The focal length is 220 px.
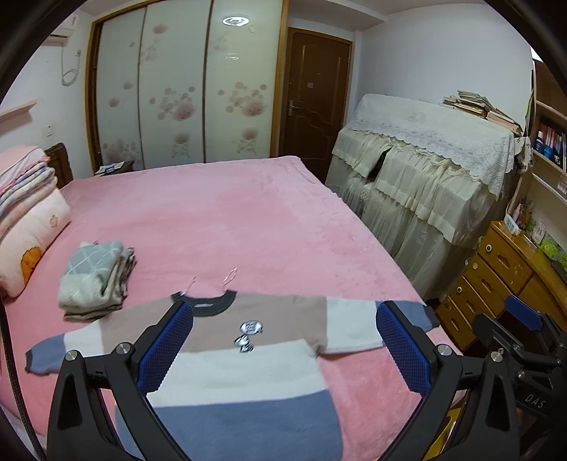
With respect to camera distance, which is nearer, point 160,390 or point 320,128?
point 160,390

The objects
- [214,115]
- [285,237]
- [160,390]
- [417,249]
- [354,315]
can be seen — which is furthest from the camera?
[214,115]

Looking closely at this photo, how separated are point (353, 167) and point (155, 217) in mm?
1452

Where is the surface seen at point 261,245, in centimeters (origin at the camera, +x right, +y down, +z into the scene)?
(-7.1, 1.5, 73.9)

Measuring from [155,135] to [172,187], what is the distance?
3.898ft

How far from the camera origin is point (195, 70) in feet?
4.85

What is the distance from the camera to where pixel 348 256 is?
717mm

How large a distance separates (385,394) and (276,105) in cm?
232.6

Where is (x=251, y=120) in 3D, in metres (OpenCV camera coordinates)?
(-0.314, -1.212, 1.950)

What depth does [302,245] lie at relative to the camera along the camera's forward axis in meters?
0.75

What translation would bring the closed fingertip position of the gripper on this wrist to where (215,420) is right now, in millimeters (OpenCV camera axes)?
(-127, 301, 166)

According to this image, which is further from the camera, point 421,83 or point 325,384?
point 421,83

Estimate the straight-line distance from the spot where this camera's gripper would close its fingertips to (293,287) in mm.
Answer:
477

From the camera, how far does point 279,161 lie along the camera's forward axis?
5.057 feet

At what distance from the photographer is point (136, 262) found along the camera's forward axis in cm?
62.5

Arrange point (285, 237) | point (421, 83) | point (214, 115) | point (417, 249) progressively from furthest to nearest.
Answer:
point (214, 115)
point (421, 83)
point (417, 249)
point (285, 237)

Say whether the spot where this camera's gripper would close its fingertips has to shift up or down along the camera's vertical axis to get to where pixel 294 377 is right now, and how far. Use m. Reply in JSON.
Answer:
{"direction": "down", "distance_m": 0.248}

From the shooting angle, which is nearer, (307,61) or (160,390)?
(160,390)

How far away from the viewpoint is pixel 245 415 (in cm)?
31.4

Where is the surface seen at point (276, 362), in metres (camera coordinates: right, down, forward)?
(-0.014, 0.258, 0.417)

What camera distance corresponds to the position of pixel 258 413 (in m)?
0.32

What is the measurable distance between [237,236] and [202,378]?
506mm

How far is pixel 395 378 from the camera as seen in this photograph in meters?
0.39

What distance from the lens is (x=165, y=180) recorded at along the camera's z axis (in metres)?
1.23

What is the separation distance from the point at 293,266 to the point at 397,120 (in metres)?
1.44

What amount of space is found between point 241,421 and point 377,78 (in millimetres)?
3010

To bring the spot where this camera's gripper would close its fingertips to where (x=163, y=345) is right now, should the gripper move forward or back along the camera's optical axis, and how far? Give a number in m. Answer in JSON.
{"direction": "back", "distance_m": 0.055}
